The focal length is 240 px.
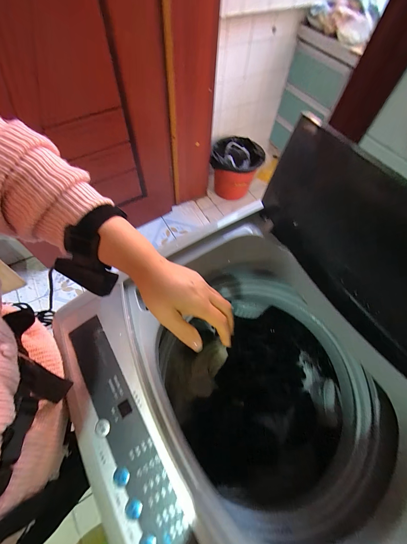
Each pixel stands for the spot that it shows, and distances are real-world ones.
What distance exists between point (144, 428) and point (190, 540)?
4.49 inches

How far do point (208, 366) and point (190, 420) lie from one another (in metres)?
0.139

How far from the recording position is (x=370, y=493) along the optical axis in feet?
1.117

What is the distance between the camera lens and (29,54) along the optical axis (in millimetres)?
836

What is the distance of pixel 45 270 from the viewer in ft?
4.476

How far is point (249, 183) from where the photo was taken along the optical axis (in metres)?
1.594

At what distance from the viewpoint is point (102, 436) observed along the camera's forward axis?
0.292 meters

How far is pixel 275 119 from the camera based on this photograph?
173.6 centimetres

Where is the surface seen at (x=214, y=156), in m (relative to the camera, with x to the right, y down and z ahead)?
(0.066, -0.720, 1.469)

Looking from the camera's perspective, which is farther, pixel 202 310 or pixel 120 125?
pixel 120 125

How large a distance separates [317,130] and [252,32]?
4.440 ft

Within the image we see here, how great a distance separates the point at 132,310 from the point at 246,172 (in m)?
1.330

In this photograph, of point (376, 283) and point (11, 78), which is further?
point (11, 78)

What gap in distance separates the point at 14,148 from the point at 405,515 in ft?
1.909

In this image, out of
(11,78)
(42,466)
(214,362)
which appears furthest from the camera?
(11,78)

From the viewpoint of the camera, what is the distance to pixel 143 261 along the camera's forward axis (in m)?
0.260

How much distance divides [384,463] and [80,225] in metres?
0.527

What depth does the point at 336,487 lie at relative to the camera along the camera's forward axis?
1.281 ft

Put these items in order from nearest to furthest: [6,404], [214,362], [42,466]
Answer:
[6,404]
[42,466]
[214,362]

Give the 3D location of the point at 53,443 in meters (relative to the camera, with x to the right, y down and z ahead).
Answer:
(-0.185, 0.211, 0.291)

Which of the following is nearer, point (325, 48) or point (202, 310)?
point (202, 310)

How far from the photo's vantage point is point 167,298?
26.3 cm

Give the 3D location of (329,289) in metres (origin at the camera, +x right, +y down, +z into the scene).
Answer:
(0.209, 0.028, 0.390)
